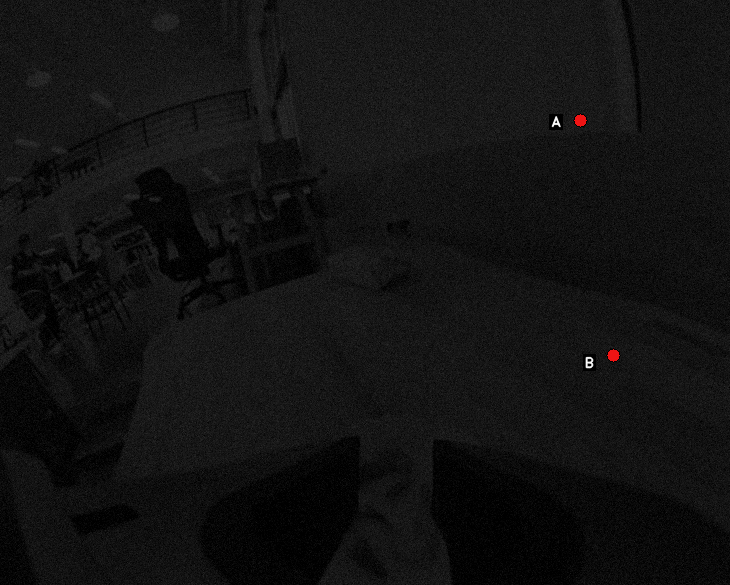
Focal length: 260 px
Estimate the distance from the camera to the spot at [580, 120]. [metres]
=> The spot at [580, 120] sits about 0.332 metres away.
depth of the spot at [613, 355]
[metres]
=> Looks like 0.215 metres.
